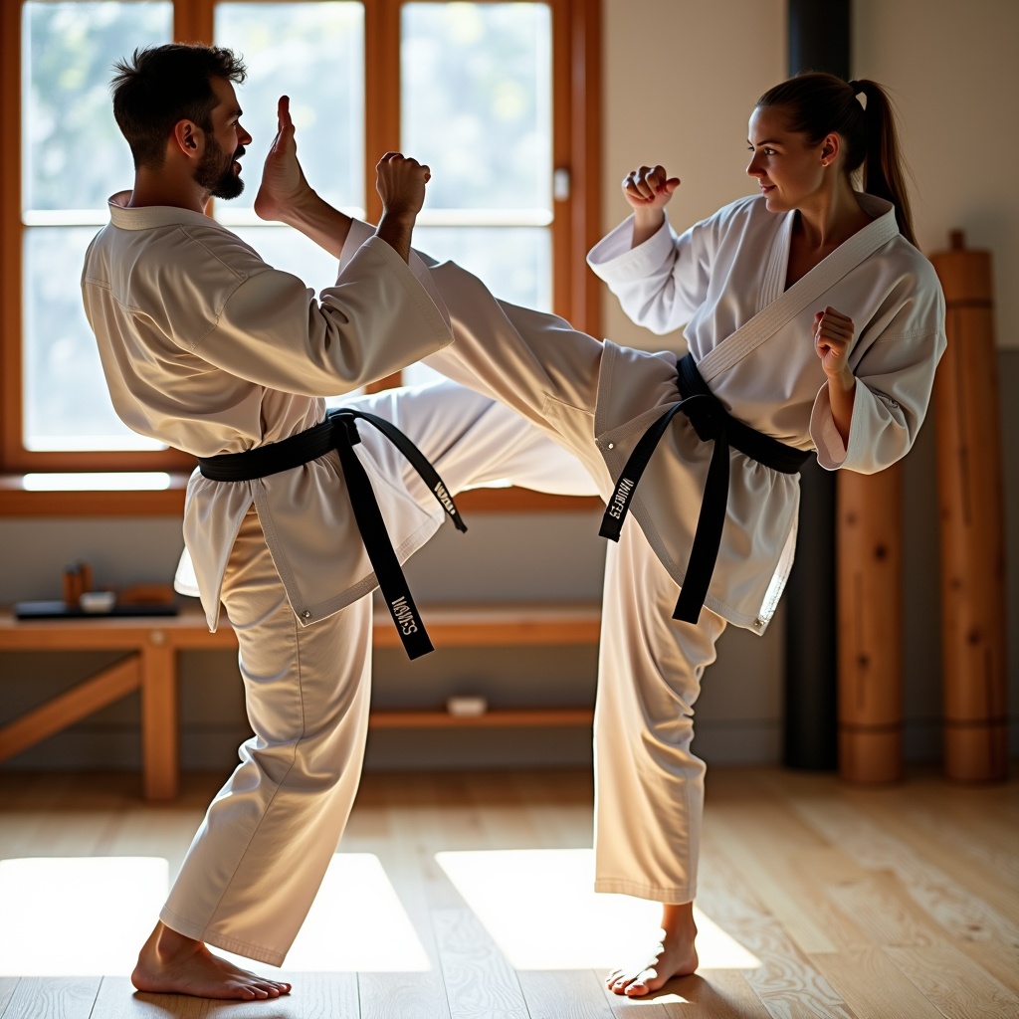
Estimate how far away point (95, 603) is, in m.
3.49
